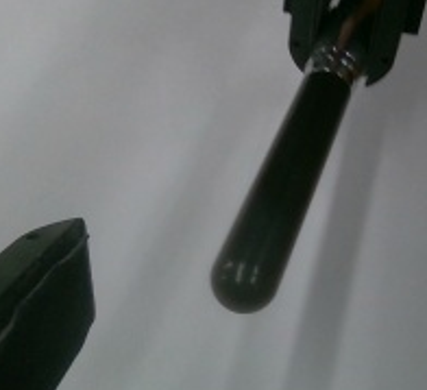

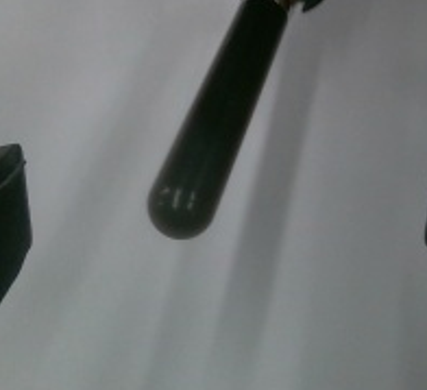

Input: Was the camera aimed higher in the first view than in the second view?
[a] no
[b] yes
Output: b
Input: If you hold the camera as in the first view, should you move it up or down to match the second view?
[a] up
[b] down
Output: b
